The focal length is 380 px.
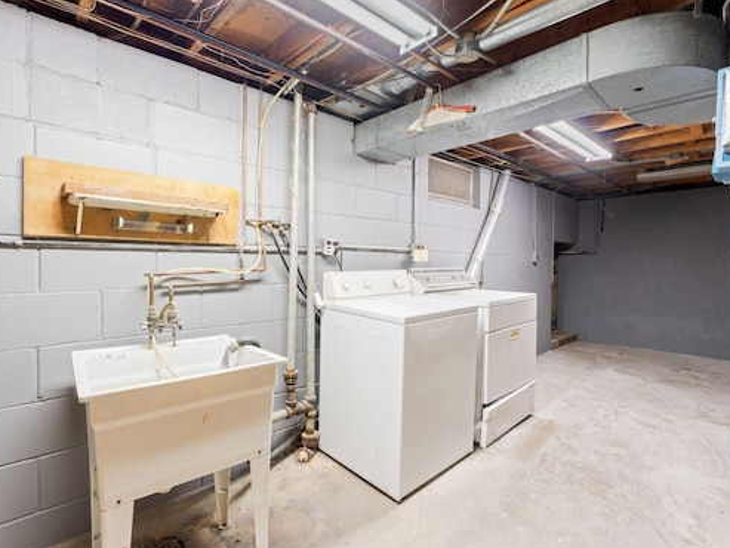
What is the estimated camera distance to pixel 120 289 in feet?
5.84

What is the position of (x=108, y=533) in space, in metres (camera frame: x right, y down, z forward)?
(-0.79, 0.80, 1.20)

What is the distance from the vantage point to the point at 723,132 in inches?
38.1

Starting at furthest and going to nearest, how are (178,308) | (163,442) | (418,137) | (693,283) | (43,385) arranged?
(693,283) → (418,137) → (178,308) → (43,385) → (163,442)

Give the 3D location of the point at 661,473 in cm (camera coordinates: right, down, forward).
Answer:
(173, 116, 224)

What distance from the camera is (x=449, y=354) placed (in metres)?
2.17

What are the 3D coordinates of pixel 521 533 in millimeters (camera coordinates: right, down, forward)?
(712, 1176, 1746)

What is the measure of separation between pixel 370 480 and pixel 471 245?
8.37ft

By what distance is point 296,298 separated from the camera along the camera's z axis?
93.7 inches

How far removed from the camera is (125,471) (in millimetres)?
1225

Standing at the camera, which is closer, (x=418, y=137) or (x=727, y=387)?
(x=418, y=137)

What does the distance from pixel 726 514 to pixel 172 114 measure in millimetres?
3363

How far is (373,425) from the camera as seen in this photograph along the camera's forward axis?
2.06m

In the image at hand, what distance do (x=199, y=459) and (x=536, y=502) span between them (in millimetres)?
1662

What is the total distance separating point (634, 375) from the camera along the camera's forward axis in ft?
13.5

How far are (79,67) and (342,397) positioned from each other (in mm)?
2050

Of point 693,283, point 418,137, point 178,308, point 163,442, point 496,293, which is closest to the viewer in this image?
point 163,442

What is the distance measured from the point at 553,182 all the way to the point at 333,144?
3.34 m

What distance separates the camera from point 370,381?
2.07m

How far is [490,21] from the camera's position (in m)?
1.62

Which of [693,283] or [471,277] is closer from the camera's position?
[471,277]

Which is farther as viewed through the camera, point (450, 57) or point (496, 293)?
point (496, 293)

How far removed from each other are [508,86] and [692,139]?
7.34 feet
